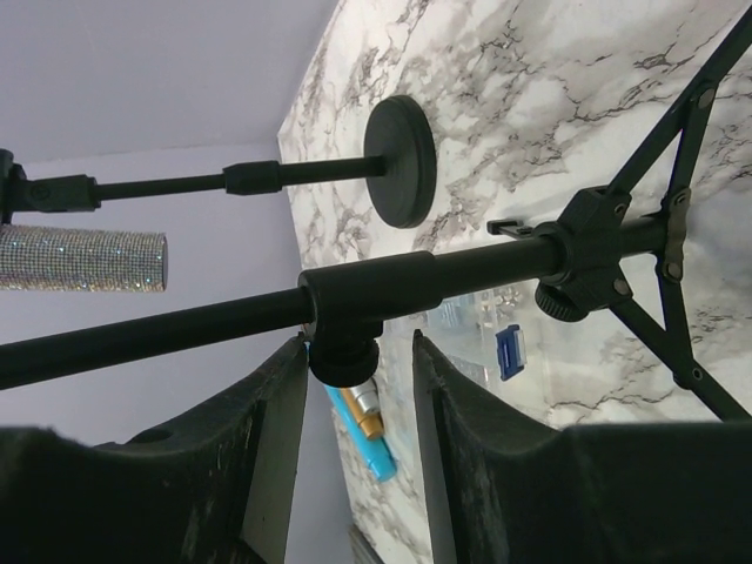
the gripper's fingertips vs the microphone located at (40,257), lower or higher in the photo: lower
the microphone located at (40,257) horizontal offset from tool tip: left 0.200 m
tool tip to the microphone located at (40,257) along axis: 0.112 m
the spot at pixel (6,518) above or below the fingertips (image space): below
